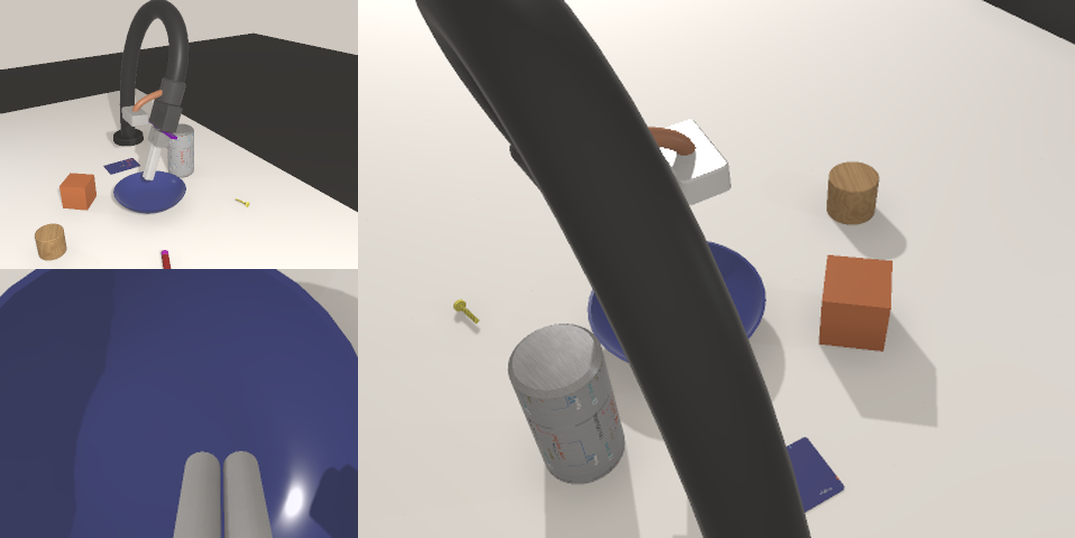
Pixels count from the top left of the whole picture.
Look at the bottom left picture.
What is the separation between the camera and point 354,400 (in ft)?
0.495

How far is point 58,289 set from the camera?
6.68 inches

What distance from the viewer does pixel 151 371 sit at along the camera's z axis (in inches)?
7.36

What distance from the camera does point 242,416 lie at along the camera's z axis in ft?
0.595

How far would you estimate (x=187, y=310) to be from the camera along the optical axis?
17.7cm

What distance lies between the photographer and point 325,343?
0.503ft

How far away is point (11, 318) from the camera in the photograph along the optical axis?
169 millimetres

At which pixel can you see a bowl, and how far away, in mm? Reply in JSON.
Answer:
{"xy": [118, 427], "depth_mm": 188}

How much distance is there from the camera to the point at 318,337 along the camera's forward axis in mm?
155
